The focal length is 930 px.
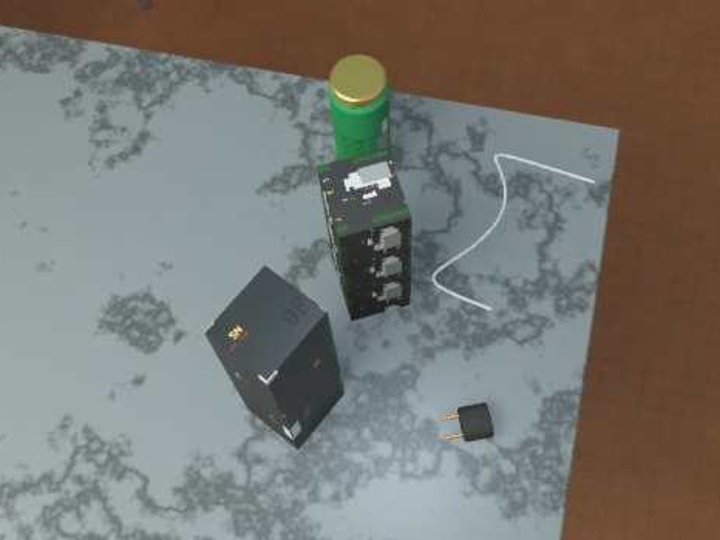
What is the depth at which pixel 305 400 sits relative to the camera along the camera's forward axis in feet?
2.727

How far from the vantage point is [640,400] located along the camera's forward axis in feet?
6.044

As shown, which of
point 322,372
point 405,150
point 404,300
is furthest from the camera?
point 405,150

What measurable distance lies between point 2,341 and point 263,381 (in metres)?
0.400

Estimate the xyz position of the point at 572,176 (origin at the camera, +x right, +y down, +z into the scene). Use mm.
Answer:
(233, -102, 1026)

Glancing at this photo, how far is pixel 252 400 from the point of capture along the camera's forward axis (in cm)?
85.4

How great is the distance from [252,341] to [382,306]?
256mm

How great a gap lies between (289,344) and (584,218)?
0.426m

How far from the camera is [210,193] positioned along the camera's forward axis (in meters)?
1.040

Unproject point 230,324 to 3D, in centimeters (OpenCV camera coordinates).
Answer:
(-10.1, 4.3, 73.1)

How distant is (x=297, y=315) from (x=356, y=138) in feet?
0.946

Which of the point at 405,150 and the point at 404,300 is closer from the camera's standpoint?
the point at 404,300

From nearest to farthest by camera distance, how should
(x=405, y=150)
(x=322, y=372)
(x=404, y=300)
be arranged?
(x=322, y=372) → (x=404, y=300) → (x=405, y=150)

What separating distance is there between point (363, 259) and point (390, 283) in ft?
0.242

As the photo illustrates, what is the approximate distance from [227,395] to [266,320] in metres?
0.239

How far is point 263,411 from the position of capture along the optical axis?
0.862 m

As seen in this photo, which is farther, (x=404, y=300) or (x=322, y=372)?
(x=404, y=300)

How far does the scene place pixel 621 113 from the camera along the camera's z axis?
210.7 centimetres

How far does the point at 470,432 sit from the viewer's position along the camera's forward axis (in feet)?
2.953

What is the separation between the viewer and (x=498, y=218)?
100.8cm

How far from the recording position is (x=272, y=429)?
3.043 ft

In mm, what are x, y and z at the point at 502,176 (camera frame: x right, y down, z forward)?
(157, -103, 1028)
